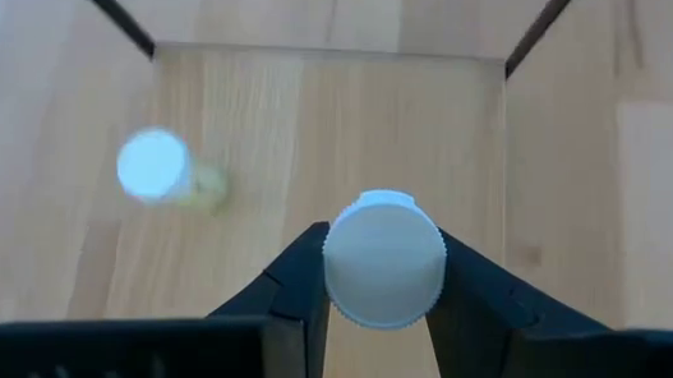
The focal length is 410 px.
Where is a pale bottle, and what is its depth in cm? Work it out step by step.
Location: (382, 258)
Edge pixels: (323, 259), (446, 259)
Size in pixels = 446 - 323 = 123 px
Real size ~ 2.5 cm
Distance = focal length * real size / size in pixels = 410 * 2.5 / 123 = 8.3 cm
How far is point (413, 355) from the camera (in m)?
0.20
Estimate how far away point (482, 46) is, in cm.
27.8
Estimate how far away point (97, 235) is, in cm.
26.4
